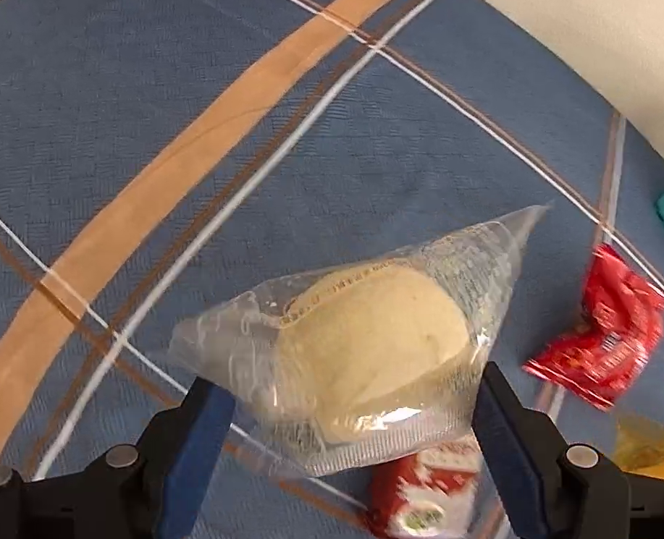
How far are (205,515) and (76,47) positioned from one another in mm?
247

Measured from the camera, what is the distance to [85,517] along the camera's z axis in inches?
2.19

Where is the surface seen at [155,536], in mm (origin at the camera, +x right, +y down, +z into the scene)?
(-29, 44, 59)

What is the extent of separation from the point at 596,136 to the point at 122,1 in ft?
1.184

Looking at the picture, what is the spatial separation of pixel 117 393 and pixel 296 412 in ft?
0.319

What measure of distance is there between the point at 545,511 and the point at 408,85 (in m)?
0.247

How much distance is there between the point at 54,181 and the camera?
0.176 m

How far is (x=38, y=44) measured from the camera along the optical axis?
0.632ft

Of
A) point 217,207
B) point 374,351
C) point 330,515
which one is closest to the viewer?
point 374,351

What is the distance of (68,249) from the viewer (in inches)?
6.67

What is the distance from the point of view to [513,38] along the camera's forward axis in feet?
1.027

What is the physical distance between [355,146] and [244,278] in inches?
3.65

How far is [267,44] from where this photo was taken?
0.769ft

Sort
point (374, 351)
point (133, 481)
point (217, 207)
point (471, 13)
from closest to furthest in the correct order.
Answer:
point (133, 481) → point (374, 351) → point (217, 207) → point (471, 13)

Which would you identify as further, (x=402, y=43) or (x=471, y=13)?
(x=471, y=13)

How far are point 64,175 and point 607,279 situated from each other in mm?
274

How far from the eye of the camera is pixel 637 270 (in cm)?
26.6

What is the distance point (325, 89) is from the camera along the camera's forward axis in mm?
234

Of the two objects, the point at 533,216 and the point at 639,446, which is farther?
the point at 533,216

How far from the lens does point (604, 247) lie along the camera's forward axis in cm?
20.4

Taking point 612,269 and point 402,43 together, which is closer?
point 612,269

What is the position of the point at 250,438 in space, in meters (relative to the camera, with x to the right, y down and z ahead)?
(-0.033, 0.069, 0.170)

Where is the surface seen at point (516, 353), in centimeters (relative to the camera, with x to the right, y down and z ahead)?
(9.6, 4.5, 21.7)
